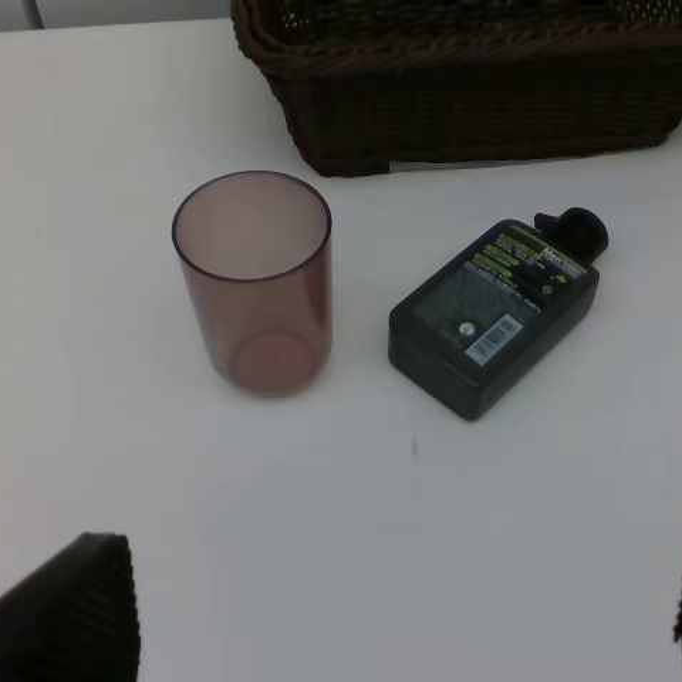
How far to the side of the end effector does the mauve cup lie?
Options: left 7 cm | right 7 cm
left 7 cm
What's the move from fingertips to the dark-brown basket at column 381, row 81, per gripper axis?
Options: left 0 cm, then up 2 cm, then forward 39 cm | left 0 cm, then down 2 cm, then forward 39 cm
left 0 cm, then up 2 cm, then forward 39 cm
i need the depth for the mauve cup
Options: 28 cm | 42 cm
42 cm
